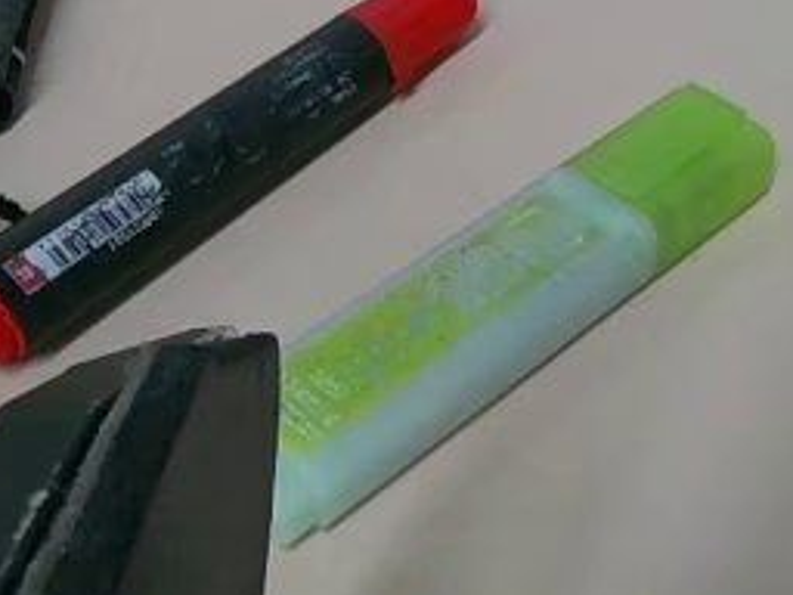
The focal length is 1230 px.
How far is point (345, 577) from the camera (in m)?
0.163
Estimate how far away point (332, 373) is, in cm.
16.9
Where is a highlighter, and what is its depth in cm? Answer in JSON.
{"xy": [512, 305], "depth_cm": 18.2}
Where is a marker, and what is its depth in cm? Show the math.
Position in the image: (209, 165)
Opposite edges: (183, 116), (245, 209)
Size in pixels = sqrt((245 - 183)**2 + (209 - 116)**2) = 112 px
Real size ~ 1.9 cm
Depth = focal length * real size / size in pixels = 1230 * 1.9 / 112 = 20.9 cm
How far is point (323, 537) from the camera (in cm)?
16.7
